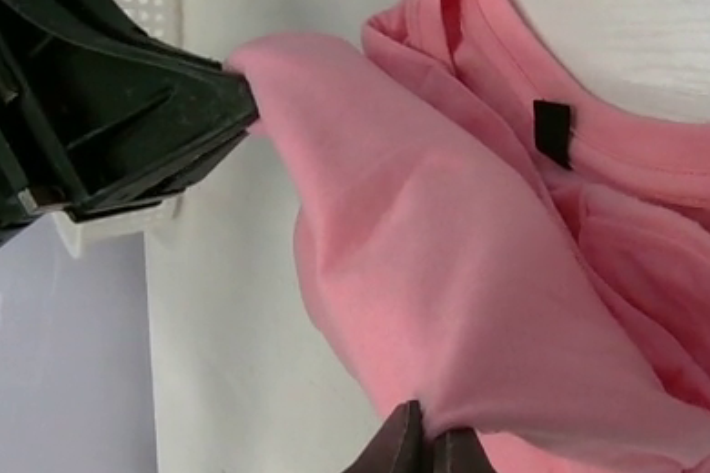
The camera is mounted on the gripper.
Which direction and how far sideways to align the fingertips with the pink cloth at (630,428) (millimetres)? 45 millimetres to the right
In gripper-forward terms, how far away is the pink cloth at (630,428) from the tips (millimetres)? approx. 7 millimetres
